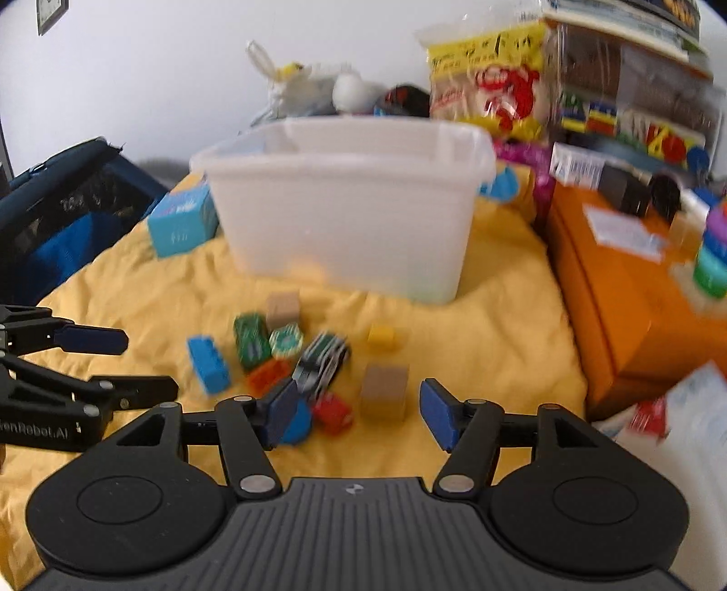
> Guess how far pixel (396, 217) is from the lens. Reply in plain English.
Maybe 261 millimetres.
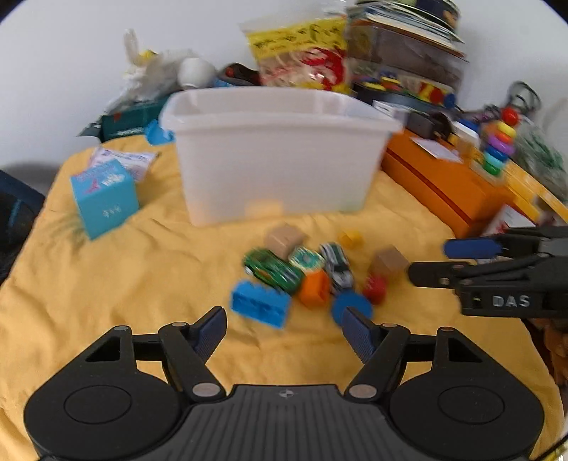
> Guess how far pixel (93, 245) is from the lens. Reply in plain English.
Maybe 259 millimetres.
